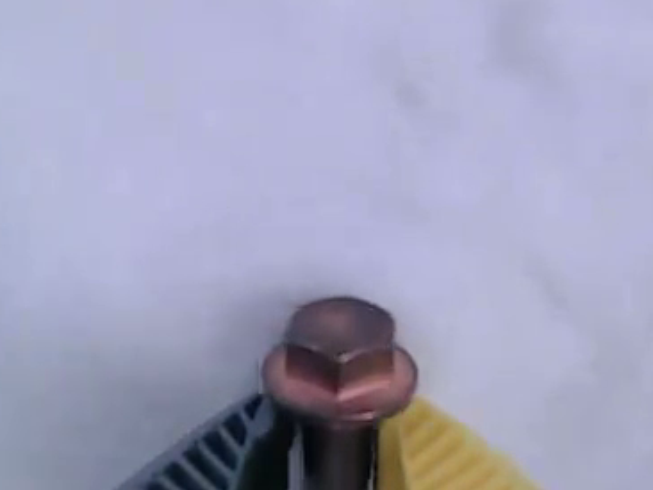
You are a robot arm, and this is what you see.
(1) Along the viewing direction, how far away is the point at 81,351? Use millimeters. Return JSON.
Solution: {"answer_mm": 120}
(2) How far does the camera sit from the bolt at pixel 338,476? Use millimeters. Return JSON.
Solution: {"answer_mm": 112}
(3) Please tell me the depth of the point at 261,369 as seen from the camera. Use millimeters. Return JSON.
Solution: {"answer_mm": 119}
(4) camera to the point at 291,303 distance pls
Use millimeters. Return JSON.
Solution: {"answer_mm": 116}
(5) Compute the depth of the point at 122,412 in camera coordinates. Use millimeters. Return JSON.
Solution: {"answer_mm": 123}
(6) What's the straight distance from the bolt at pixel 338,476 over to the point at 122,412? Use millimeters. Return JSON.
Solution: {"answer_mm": 35}
